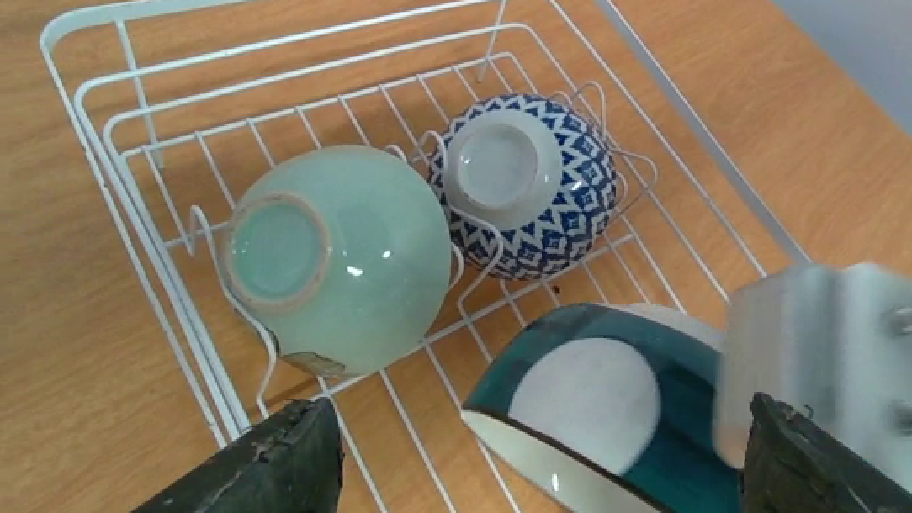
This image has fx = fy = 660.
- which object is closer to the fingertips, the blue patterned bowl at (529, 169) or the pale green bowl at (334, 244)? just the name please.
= pale green bowl
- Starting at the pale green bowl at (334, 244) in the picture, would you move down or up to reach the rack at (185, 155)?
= up
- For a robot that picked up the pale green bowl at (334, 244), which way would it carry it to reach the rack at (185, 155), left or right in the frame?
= left
